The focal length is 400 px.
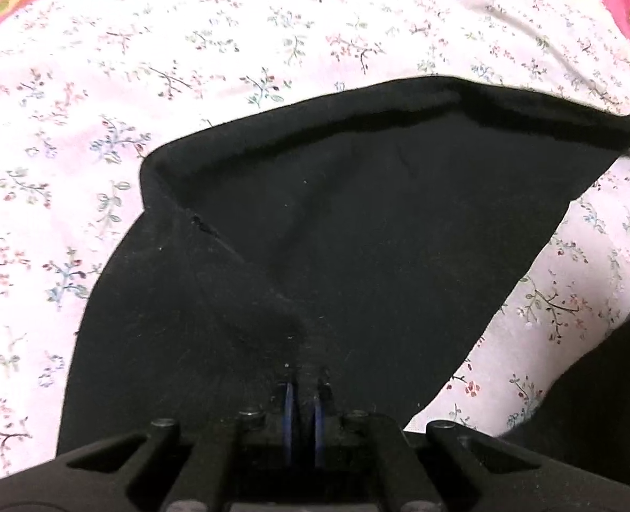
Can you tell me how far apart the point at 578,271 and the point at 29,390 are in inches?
16.11

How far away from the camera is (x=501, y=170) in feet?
0.984

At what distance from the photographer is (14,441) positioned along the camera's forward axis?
16.9cm

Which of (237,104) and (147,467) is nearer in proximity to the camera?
(147,467)

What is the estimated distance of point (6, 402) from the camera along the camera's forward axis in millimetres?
176

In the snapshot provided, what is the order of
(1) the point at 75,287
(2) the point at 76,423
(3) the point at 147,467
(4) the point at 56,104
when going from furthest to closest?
(4) the point at 56,104 → (1) the point at 75,287 → (2) the point at 76,423 → (3) the point at 147,467

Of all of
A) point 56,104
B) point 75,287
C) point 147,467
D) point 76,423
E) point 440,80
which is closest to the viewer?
point 147,467

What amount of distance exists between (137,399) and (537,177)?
0.349 meters

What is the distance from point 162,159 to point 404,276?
0.535 feet

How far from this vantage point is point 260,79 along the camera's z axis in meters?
0.294

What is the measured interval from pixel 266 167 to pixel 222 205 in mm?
42

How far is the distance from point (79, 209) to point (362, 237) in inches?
7.44

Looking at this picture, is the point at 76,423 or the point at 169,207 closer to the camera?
the point at 76,423

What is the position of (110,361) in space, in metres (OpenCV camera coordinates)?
(-0.108, 0.053, 0.181)

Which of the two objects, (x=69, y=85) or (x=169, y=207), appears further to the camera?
(x=69, y=85)

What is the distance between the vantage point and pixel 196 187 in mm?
226

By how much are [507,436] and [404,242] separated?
0.475ft

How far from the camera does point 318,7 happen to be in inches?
13.72

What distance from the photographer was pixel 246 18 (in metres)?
0.323

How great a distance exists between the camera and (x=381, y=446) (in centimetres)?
7.8

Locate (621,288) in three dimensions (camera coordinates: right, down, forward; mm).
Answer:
(285, 21, 282)

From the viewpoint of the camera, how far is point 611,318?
0.265 m

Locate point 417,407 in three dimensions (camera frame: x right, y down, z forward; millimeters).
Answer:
(60, 85, 208)
